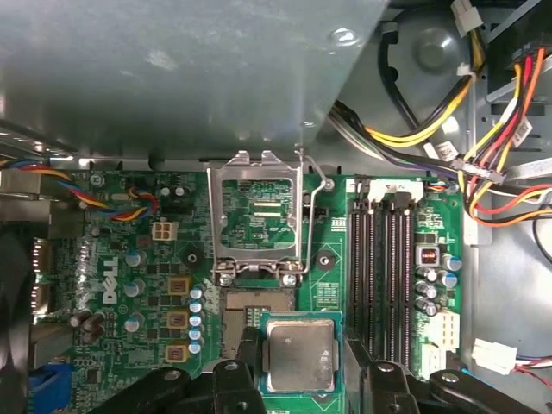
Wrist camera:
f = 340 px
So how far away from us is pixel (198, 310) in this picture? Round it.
It's roughly 18 centimeters from the lens.

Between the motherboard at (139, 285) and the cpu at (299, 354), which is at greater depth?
The motherboard is the farther one.

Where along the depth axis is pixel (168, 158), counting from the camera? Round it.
The camera is 20 centimeters from pixel (168, 158).

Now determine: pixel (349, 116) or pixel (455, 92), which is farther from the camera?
Pixel (349, 116) is the more distant one.

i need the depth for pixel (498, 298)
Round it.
21 centimeters.

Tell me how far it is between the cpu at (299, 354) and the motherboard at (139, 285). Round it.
I get 10 centimeters.

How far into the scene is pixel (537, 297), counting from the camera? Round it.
21 centimeters, roughly.

